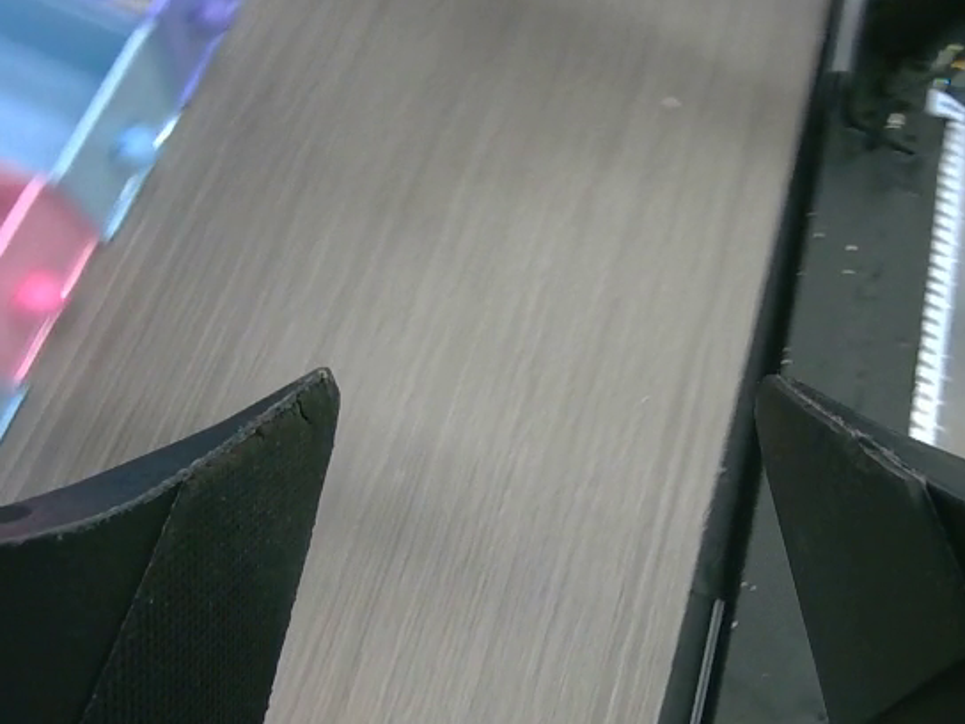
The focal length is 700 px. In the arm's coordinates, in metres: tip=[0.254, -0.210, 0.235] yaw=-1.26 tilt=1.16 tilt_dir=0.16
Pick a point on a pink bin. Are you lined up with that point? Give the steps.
Pink bin: pixel (48, 240)
Going straight down, the gripper lands at: (418, 443)
Gap right in the image ≈ -0.155 m
Gap up in the image ≈ 0.073 m
Image right, in the arm's axes = (cos(yaw), sin(yaw)) = (cos(-1.26), sin(-1.26)) = (0.306, -0.952)
Image up, in the arm's axes = (-sin(yaw), cos(yaw)) = (0.952, 0.306)
Move = gap right × image right + gap up × image up = -0.155 × (0.306, -0.952) + 0.073 × (0.952, 0.306) = (0.022, 0.170) m
Goal = tip + move = (0.254, -0.210) + (0.022, 0.170) = (0.276, -0.040) m
Length of the move = √(0.022² + 0.170²) = 0.171 m
Lined up (within 0.02 m)? 0.171 ≥ 0.02, so no
